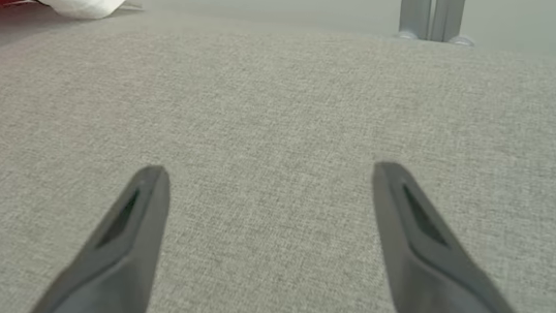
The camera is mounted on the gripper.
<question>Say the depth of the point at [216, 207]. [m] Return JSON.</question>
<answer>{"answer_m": 0.221}</answer>
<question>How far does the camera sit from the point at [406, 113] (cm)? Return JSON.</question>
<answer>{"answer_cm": 27.5}</answer>
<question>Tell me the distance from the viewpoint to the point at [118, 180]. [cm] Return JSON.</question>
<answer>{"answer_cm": 23.8}</answer>
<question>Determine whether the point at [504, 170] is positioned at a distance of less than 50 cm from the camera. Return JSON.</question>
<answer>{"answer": true}</answer>
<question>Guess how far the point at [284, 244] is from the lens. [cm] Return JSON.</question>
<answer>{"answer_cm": 20.3}</answer>
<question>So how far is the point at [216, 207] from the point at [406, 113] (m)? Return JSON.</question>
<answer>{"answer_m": 0.118}</answer>
